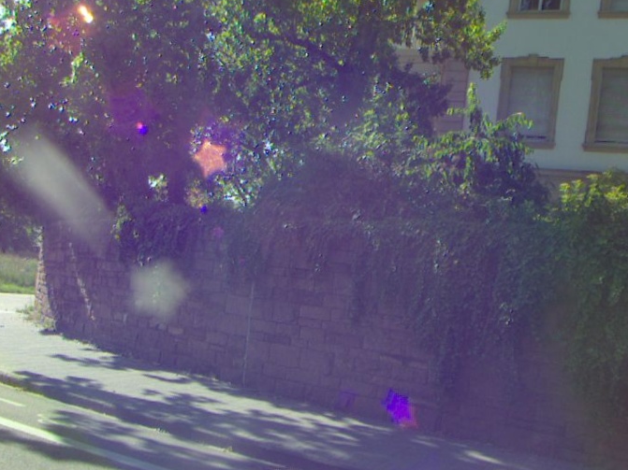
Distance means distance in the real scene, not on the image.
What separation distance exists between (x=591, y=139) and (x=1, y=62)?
1919cm

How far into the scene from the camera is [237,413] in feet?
37.0

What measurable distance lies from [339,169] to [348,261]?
165cm

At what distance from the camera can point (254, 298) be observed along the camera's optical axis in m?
13.7

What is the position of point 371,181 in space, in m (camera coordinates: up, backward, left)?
(0.71, -13.25, -0.80)

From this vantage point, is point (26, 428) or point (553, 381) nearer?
point (26, 428)

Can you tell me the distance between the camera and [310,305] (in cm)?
1295

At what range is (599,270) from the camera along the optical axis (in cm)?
1022

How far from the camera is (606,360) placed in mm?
9969

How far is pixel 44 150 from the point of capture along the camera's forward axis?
20.5 meters

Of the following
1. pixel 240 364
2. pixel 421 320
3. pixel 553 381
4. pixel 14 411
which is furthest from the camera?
pixel 240 364

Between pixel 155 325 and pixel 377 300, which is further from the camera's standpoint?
pixel 155 325

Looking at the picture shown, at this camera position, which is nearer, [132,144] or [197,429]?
[197,429]

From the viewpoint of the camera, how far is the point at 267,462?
9.16 m

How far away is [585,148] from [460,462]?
23.8 metres

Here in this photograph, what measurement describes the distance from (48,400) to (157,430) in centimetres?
199

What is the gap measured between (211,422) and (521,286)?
3.85m

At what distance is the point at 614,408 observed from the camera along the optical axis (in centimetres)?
994

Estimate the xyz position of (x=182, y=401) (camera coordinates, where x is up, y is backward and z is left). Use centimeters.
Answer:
(-207, -1176, 172)

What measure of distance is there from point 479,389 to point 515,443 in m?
0.75

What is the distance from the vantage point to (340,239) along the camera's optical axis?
12.5 m

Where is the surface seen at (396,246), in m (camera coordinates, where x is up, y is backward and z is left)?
(-0.14, -11.87, -1.04)

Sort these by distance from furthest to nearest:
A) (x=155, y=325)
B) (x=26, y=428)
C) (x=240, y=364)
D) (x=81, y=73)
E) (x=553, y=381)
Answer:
(x=81, y=73)
(x=155, y=325)
(x=240, y=364)
(x=553, y=381)
(x=26, y=428)
